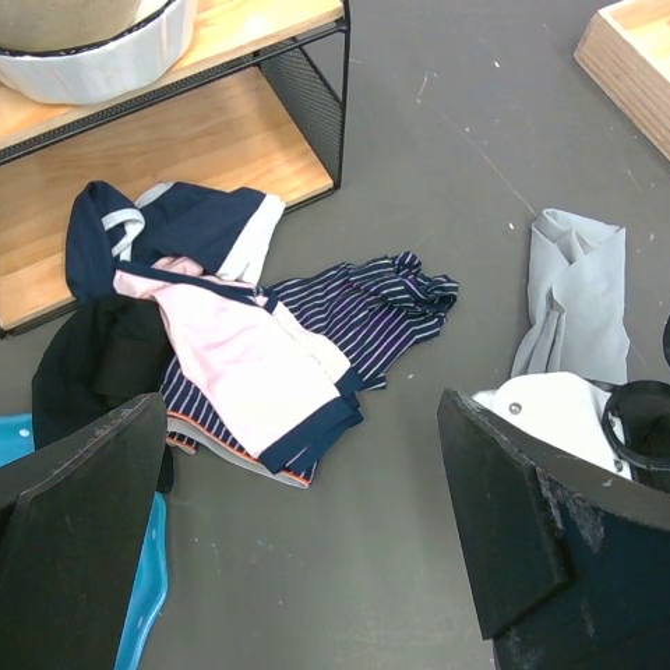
how far do the fingers have to go forward to get to the navy striped garment at pixel <377, 307>
[m] -> 0.192
Is the navy striped garment at pixel <377, 307> on the left or right of the gripper as seen in the photo? -> right
left shift needed to align gripper with the white cloth at pixel <575, 272>? -> No.
How far forward of the tool tip is the white cloth at pixel <575, 272>, along the tool axis? [m] -> 0.217
